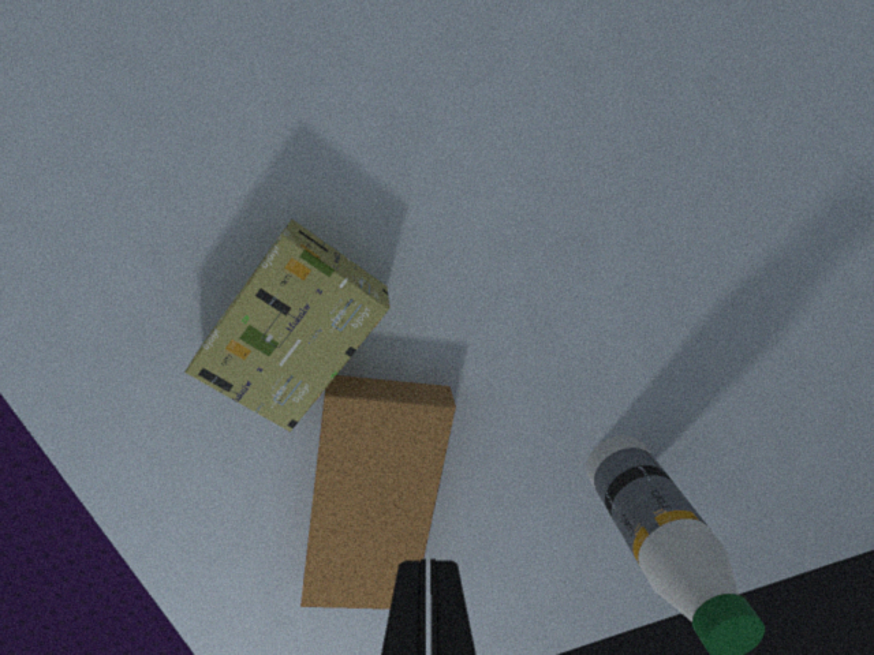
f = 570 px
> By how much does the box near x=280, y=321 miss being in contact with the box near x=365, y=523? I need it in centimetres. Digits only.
0.5
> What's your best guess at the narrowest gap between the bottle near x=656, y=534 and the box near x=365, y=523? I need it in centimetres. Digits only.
10.9
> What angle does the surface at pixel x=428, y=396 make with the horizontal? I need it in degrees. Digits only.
90
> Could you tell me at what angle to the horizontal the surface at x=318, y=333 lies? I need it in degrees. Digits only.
0
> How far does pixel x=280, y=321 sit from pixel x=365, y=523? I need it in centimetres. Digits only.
15.3
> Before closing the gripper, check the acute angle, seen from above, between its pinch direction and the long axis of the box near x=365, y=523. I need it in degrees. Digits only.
80
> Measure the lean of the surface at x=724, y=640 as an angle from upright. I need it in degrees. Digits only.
90
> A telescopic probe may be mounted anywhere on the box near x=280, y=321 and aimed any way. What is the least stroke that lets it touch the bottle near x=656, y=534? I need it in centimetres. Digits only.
19.0
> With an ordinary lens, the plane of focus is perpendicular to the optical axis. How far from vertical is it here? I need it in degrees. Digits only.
66
